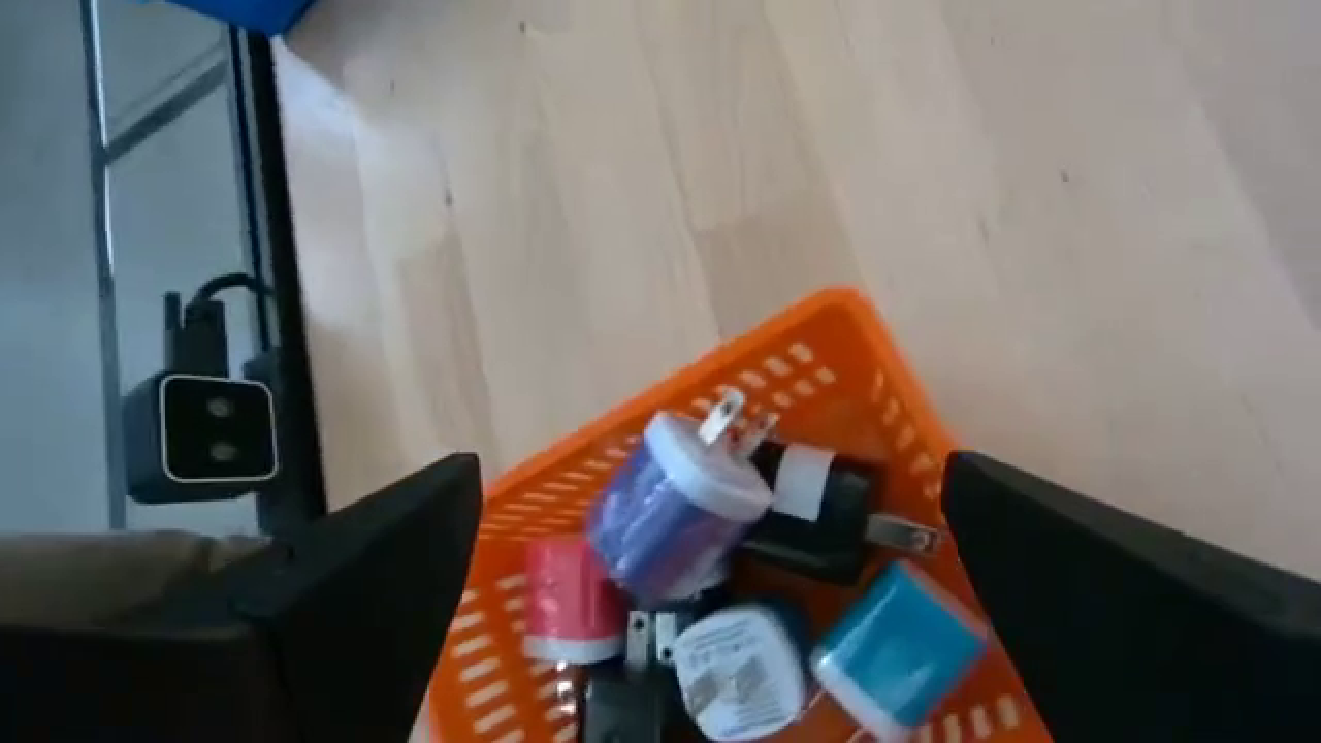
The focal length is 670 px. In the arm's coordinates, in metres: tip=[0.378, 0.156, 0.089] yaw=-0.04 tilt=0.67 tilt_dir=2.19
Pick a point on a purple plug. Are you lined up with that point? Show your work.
Purple plug: at (671, 496)
Going straight down, the gripper lands at: (813, 477)
Offset right in the image ≈ -0.024 m
Offset up in the image ≈ -0.004 m
Image right, in the arm's axes = (cos(yaw), sin(yaw)) = (cos(-0.04), sin(-0.04)) = (0.999, -0.040)
Image up, in the arm's axes = (-sin(yaw), cos(yaw)) = (0.040, 0.999)
Move = offset right · image right + offset up · image up = -0.024 · (0.999, -0.040) + (-0.004) · (0.040, 0.999) = (-0.024, -0.003) m
Target = tip + move = (0.378, 0.156) + (-0.024, -0.003) = (0.354, 0.153) m
Length of the move = √((-0.024)² + (-0.003)²) = 0.024 m
Lined up (within 0.02 m)? 0.024 ≥ 0.02, so no
